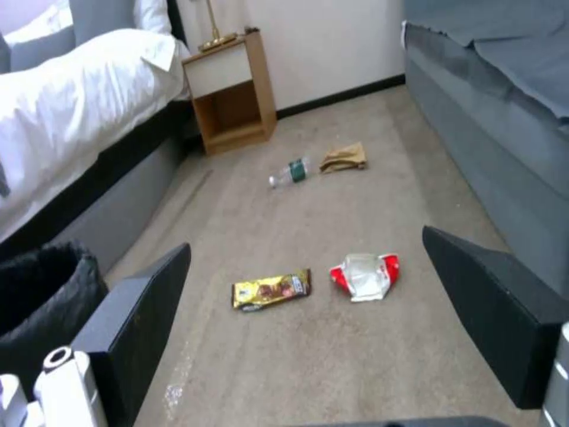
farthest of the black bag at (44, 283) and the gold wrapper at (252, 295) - the gold wrapper
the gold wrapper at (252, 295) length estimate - 20 cm
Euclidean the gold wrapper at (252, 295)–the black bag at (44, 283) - 43 cm
